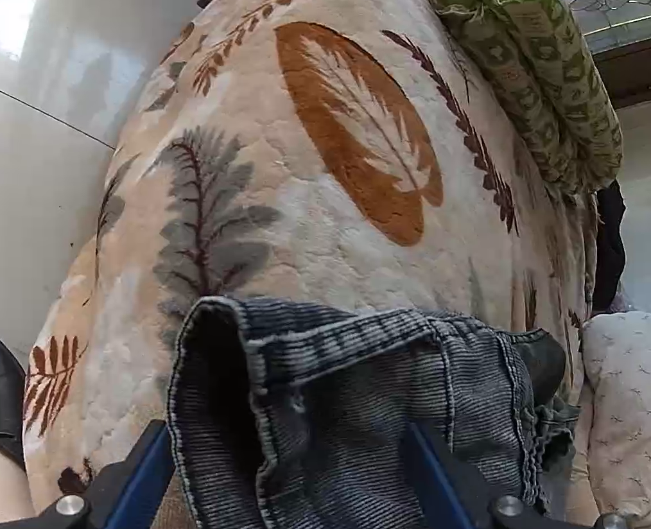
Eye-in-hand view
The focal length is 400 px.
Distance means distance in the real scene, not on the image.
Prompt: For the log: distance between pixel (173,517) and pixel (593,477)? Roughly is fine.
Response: 716 mm

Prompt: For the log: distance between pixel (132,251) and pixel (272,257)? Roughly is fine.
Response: 107 mm

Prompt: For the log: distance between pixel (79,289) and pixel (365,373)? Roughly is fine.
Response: 340 mm

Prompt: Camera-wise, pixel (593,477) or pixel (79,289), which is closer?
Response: pixel (79,289)

